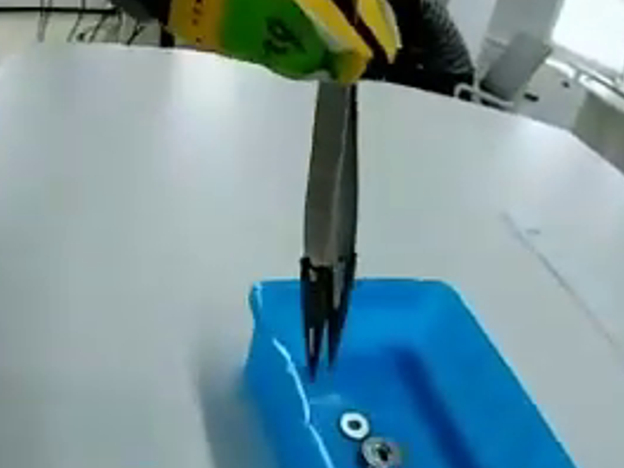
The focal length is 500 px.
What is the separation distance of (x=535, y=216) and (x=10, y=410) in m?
0.564

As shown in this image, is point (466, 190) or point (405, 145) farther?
point (405, 145)

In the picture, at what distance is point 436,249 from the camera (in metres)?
0.424

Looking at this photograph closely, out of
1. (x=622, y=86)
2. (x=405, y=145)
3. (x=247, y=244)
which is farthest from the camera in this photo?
(x=622, y=86)

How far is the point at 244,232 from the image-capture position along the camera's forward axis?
0.367 metres

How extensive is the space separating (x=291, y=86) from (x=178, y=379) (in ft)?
1.839

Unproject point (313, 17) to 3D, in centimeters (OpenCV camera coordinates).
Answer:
(0.1, -4.4, 9.6)

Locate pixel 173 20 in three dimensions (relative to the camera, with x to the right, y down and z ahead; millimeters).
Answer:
(-33, -53, 110)

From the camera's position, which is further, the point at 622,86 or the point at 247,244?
the point at 622,86

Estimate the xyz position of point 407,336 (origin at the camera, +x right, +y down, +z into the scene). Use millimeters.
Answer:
(58, 61, 293)

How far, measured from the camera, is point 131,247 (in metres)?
0.317

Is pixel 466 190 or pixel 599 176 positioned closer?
pixel 466 190

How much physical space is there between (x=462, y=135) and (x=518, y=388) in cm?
58.6

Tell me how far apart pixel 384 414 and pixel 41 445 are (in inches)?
6.89

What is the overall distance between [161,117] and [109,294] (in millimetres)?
288

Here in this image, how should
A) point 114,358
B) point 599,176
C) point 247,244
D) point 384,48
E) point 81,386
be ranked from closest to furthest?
point 384,48 → point 81,386 → point 114,358 → point 247,244 → point 599,176

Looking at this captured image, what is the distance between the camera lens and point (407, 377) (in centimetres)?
28.4

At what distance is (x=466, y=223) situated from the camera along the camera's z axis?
48.6 centimetres

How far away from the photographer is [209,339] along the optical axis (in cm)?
27.0

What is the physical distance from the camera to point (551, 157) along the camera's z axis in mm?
832

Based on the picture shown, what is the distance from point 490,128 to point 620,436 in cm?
66.2

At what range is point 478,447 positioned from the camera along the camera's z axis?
238 mm

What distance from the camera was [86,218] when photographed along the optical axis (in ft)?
1.081
